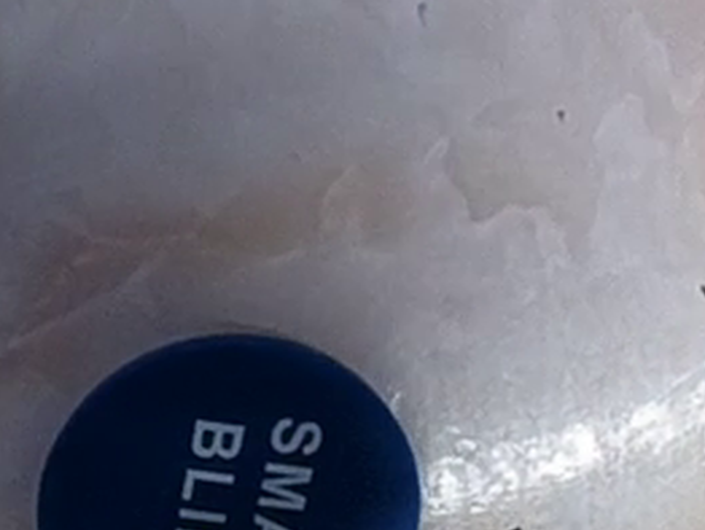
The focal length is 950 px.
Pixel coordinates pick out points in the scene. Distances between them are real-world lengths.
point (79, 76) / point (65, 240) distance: 2.0 centimeters.
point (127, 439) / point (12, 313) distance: 2.2 centimeters.
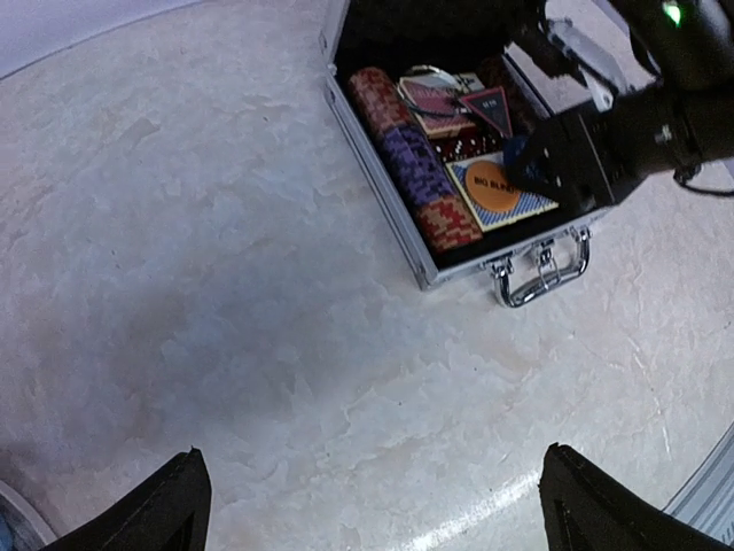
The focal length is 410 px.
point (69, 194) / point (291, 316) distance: 22.8 centimeters.
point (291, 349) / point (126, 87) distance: 31.0 centimeters.
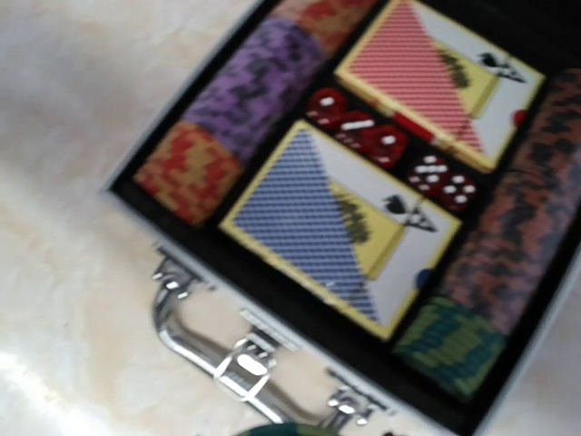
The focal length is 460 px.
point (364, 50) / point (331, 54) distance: 1.8 centimeters.
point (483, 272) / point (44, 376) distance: 22.1 centimeters.
